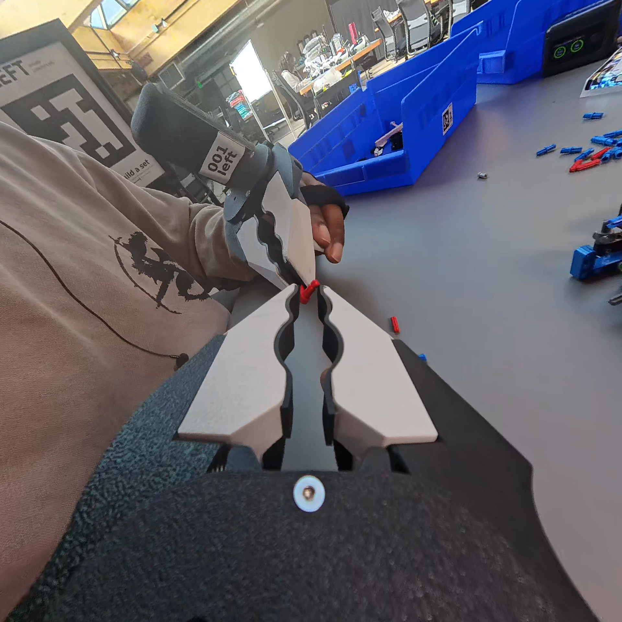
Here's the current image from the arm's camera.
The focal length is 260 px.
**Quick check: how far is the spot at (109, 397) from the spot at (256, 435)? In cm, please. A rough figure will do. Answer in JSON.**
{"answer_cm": 19}

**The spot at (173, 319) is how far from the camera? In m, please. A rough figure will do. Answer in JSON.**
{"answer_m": 0.27}

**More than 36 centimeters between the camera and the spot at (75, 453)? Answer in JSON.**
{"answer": false}

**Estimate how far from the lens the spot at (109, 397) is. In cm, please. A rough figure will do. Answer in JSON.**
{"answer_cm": 20}

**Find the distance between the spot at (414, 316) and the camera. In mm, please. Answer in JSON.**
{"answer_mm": 217}

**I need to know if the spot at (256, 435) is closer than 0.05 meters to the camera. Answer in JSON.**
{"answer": false}

